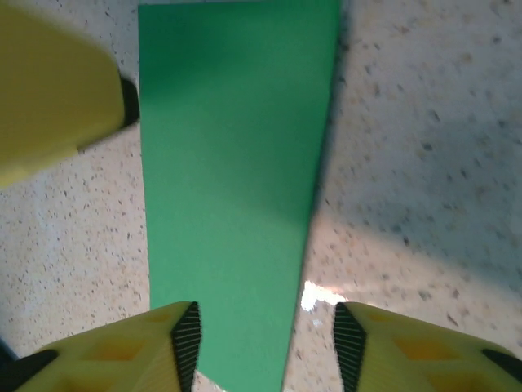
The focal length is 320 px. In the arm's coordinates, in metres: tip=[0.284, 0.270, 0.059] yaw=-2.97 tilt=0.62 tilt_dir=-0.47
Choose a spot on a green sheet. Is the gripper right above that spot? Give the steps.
Green sheet: at (236, 73)
Where the gripper would land: (325, 268)
Error right in the image ≈ -0.040 m
Error up in the image ≈ 0.085 m
Image right, in the arm's axes = (cos(yaw), sin(yaw)) = (cos(-2.97), sin(-2.97)) = (-0.985, -0.171)
Image up, in the arm's axes = (-sin(yaw), cos(yaw)) = (0.171, -0.985)
Move = error right × image right + error up × image up = -0.040 × (-0.985, -0.171) + 0.085 × (0.171, -0.985) = (0.054, -0.077) m
New position = tip + move = (0.284, 0.270) + (0.054, -0.077) = (0.338, 0.193) m
Length of the move = √(0.054² + (-0.077)²) = 0.094 m
Lined up (within 0.02 m)? 0.094 ≥ 0.02, so no
